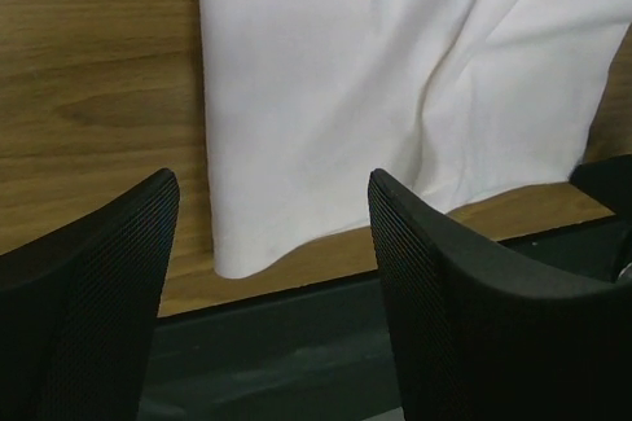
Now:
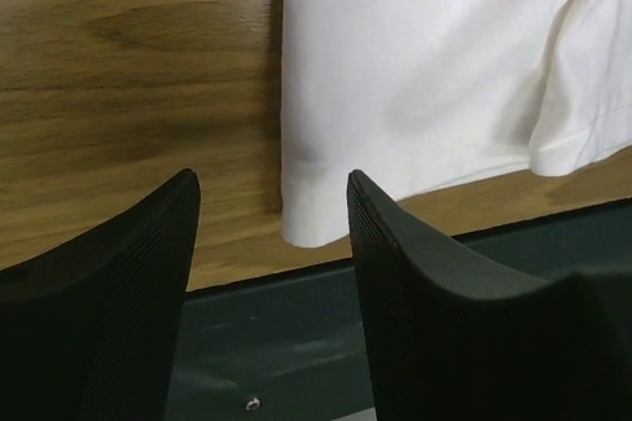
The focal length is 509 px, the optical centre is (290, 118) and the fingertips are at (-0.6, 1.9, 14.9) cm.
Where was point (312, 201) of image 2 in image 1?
[237, 240]
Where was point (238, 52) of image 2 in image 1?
[173, 125]
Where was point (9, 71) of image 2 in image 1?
out of view
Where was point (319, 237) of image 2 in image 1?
[243, 270]
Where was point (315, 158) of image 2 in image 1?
[238, 204]
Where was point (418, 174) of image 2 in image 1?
[327, 218]
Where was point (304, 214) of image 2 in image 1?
[232, 251]
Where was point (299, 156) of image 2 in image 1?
[225, 203]
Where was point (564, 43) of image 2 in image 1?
[426, 112]
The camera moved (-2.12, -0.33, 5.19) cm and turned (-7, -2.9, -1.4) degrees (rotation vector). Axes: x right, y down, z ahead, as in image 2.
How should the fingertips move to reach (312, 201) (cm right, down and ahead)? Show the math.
Match in image 1: (237, 240)
Lens distortion: small
Without the rotation = (237, 240) rotated by (7, 2.9, 1.4) degrees = (262, 174)
Disparity in x = 262 - 312 = -50 px
Pixels from centre = 262 - 290 = -28 px
Depth = (focal length · move right - pixels from centre · move ahead) / disparity = (509 · (-2.12) - (-28) · 5.19) / (-50) = (-1079.08 - (-145.32)) / (-50) = -933.76 / (-50) = 18.7 cm
Right of the camera = (x - centre x) · depth / focal length = (312 - 290) · 18.7 / 509 = 0.8 cm
Down from the camera = (y - centre y) · depth / focal length = (201 - 118) · 18.7 / 509 = 3.0 cm
From the fingertips = (right, down, depth) - fingertips = (0.8, 3.0, 18.7) - (-0.6, 1.9, 14.9) = (1.4, 1.1, 3.8) cm
Between the fingers? no
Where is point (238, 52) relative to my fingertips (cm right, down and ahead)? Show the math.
Match in image 1: (173, 125)
Lens distortion: small
Without the rotation = (173, 125) rotated by (7, 2.9, 1.4) degrees = (200, 60)
Disparity in x = 200 - 238 = -38 px
Pixels from centre = 200 - 290 = -90 px
Depth = (focal length · move right - pixels from centre · move ahead) / disparity = (509 · (-2.12) - (-90) · 5.19) / (-38) = (-1079.08 - (-467.1)) / (-38) = -611.98 / (-38) = 16.1 cm
Right of the camera = (x - centre x) · depth / focal length = (238 - 290) · 16.1 / 509 = -1.6 cm
Down from the camera = (y - centre y) · depth / focal length = (52 - 118) · 16.1 / 509 = -2.1 cm
From the fingertips = (right, down, depth) - fingertips = (-1.6, -2.1, 16.1) - (-0.6, 1.9, 14.9) = (-1.0, -4.0, 1.2) cm
Between the fingers? no
